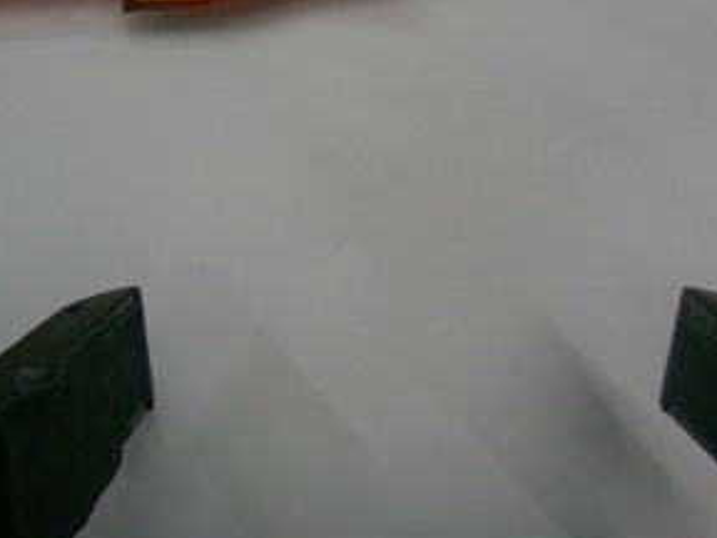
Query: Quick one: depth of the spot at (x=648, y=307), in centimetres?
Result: 12.5 cm
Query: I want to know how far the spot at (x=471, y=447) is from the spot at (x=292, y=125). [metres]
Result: 0.092 m
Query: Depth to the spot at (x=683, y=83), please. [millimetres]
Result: 154 mm
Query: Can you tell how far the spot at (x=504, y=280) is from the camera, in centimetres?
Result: 12.7 cm
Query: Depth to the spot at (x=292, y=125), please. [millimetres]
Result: 144 mm
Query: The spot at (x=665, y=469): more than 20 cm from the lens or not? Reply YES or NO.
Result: NO
